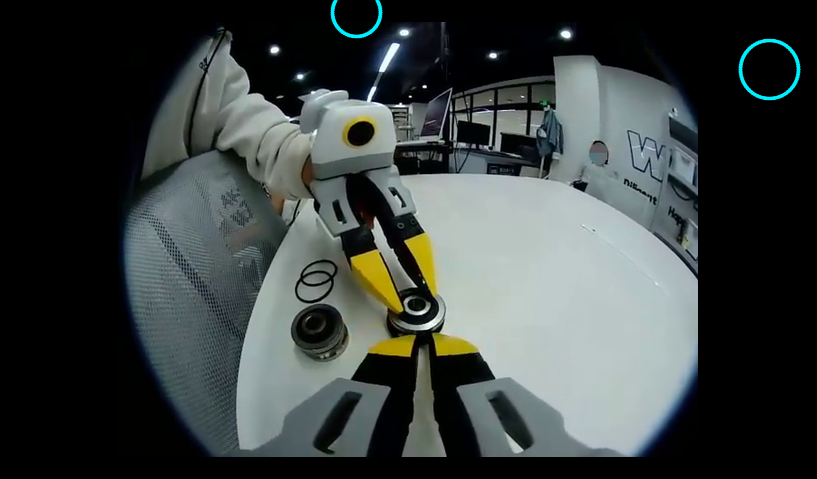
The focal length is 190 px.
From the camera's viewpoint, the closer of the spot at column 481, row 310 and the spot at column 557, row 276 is the spot at column 481, row 310.
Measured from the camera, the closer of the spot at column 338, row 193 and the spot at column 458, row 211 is the spot at column 338, row 193.
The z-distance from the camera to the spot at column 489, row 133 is 2.410 meters.
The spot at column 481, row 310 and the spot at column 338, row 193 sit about 0.156 meters from each other.
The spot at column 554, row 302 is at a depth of 0.148 meters.
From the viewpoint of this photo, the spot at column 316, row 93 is 0.120 meters away.
